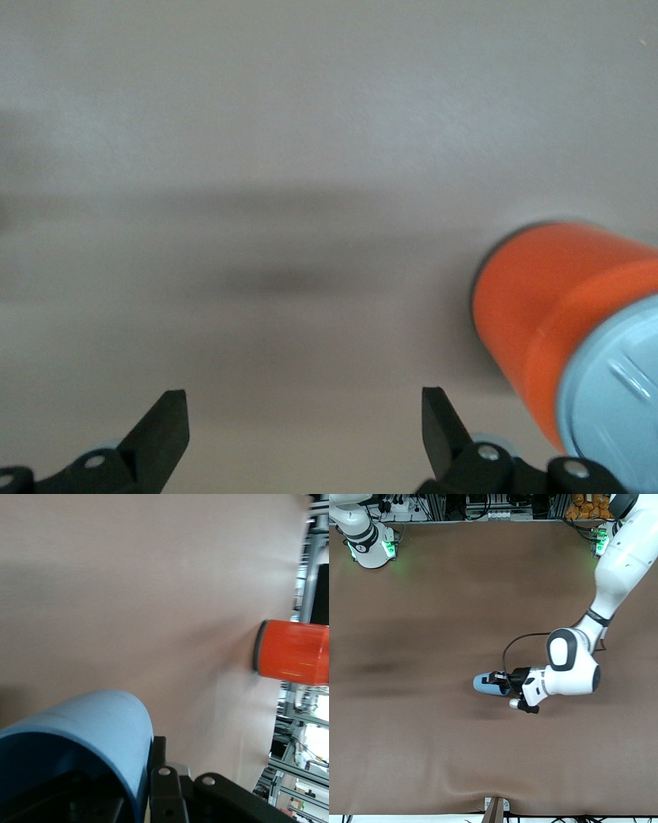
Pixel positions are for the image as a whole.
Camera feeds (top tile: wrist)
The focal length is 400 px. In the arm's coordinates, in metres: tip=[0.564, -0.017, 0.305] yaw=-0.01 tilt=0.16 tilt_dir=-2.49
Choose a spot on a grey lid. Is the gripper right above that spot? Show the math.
Grey lid: pixel (617, 386)
Where the gripper would land: (351, 244)
Error right in the picture ~ 0.188 m
Error up in the picture ~ -0.053 m
Picture right, in the arm's axes = (cos(yaw), sin(yaw)) = (cos(-0.01), sin(-0.01)) = (1.000, -0.010)
Picture up, in the arm's axes = (-sin(yaw), cos(yaw)) = (0.010, 1.000)
Move = error right * picture right + error up * picture up = 0.188 * (1.000, -0.010) + (-0.053) * (0.010, 1.000) = (0.187, -0.055) m
New position = tip + move = (0.564, -0.017) + (0.187, -0.055) = (0.751, -0.072) m
Length of the move = sqrt(0.187**2 + (-0.055)**2) = 0.195 m
Lined up (within 0.02 m)? 0.195 >= 0.02, so no
